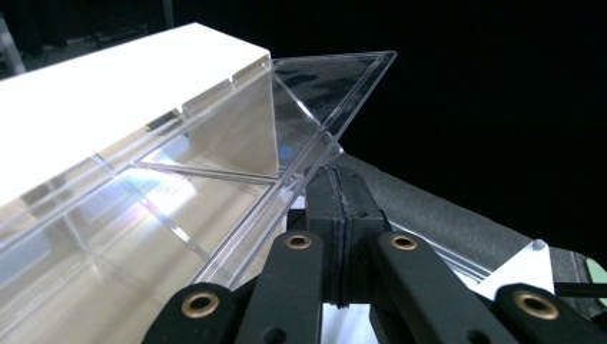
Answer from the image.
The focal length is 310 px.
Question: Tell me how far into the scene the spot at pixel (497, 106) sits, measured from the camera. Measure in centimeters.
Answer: 101.1cm.

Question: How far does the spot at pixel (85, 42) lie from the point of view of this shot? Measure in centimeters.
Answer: 201.8cm.

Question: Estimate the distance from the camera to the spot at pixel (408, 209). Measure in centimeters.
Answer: 150.7cm.

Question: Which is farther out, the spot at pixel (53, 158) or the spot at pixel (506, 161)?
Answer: The spot at pixel (506, 161).

